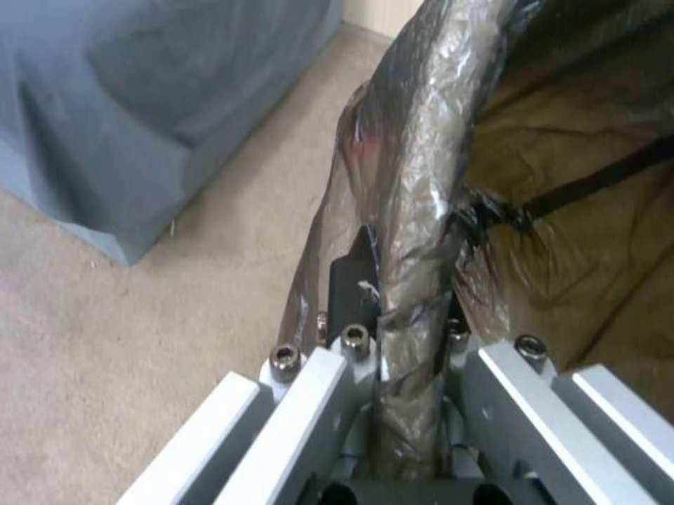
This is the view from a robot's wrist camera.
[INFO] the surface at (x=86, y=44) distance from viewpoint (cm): 34
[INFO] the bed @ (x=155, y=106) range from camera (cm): 41
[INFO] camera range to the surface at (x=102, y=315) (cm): 50
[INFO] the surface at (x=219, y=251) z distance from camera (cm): 57
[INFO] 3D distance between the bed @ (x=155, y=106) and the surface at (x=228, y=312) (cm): 23
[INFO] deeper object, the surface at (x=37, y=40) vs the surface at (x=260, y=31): surface at (x=260, y=31)
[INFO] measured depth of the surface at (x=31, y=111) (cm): 33
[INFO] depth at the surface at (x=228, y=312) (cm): 52
